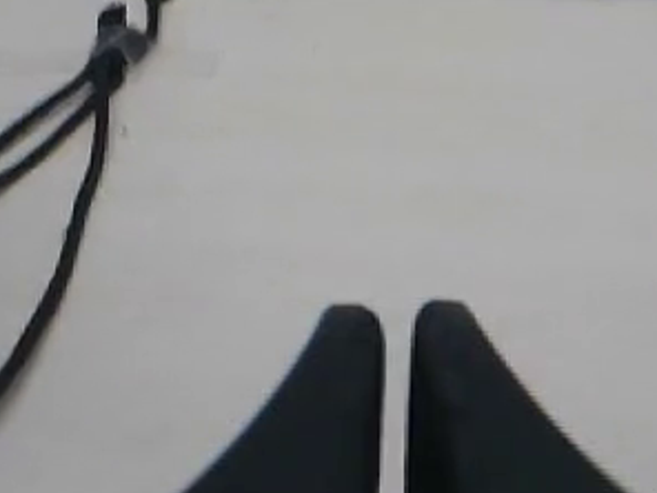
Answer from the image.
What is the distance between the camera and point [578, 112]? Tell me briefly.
576 millimetres, roughly.
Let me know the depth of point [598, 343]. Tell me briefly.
Point [598, 343] sits about 428 millimetres away.
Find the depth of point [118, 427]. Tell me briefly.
Roughly 405 millimetres from the viewpoint.
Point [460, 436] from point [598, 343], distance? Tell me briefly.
I'd say 353 millimetres.
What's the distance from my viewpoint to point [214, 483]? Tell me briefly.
About 82 millimetres.
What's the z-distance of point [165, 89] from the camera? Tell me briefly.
Estimated at 613 millimetres.
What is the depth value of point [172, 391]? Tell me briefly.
Roughly 418 millimetres.
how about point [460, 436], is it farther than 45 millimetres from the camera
Yes
